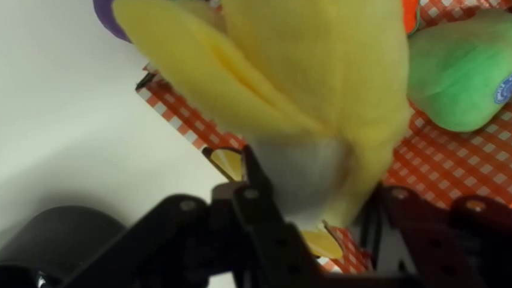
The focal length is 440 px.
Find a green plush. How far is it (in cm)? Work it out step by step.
Pixel: (478, 69)
Endpoints: (460, 21), (491, 117)
Apparent size = √((491 − 460)² + (117 − 21)²) = 101 px
Real size ≈ 5.8 cm
Depth = focal length × real size ÷ apparent size = 440 × 5.8 ÷ 101 = 25.3 cm
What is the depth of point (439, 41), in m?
0.25
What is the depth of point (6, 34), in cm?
31.7
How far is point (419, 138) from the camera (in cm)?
30.4
